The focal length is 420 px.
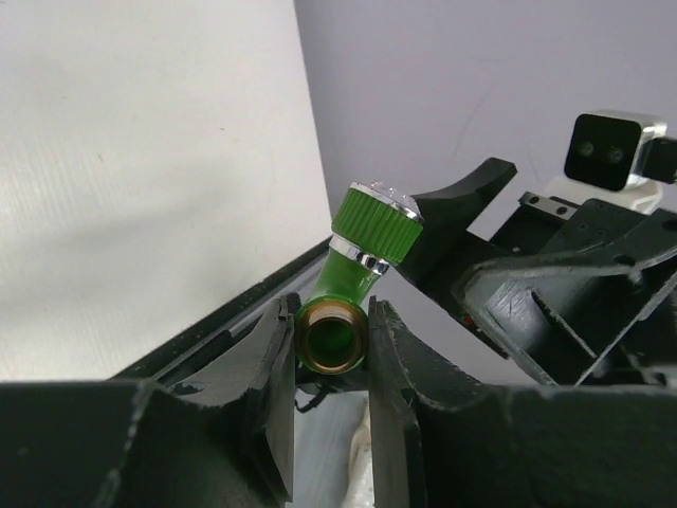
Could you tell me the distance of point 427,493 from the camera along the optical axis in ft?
0.199

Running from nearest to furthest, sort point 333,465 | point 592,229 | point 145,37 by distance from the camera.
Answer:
1. point 592,229
2. point 145,37
3. point 333,465

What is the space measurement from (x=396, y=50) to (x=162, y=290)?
467 millimetres

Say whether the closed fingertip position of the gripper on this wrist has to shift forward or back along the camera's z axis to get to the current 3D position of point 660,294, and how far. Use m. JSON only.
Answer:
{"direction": "forward", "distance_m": 0.041}

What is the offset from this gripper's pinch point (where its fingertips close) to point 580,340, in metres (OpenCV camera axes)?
(0.111, 0.019, 0.039)

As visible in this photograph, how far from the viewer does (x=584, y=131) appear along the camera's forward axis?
24.9 cm

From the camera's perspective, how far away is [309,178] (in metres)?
0.628

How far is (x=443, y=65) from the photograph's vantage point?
582mm

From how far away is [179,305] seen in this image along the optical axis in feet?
1.296

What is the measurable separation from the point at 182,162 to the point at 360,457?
22.95 inches

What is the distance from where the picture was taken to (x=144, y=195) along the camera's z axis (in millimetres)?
360

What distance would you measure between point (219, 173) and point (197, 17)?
0.156 m

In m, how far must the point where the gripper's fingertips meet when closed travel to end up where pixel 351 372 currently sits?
0.284

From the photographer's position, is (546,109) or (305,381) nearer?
(305,381)

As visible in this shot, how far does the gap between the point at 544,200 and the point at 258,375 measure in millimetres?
236

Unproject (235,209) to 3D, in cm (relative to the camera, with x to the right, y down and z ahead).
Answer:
(-12.0, -5.8, 47.2)

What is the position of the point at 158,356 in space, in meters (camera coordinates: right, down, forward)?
(-0.165, 0.087, 0.374)

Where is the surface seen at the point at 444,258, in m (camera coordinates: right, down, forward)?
(0.066, -0.001, 0.262)

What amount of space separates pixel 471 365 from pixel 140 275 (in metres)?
0.607

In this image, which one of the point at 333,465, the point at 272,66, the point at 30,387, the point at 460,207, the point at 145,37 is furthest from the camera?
the point at 333,465

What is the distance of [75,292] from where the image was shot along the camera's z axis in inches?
11.98

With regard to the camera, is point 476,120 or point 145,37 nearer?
point 145,37

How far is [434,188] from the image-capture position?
65.9 centimetres

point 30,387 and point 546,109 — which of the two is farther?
point 546,109

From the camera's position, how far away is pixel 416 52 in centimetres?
59.0

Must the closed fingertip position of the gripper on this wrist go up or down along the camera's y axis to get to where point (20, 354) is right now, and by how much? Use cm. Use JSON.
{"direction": "down", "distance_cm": 4.5}

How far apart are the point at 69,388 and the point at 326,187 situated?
714 millimetres
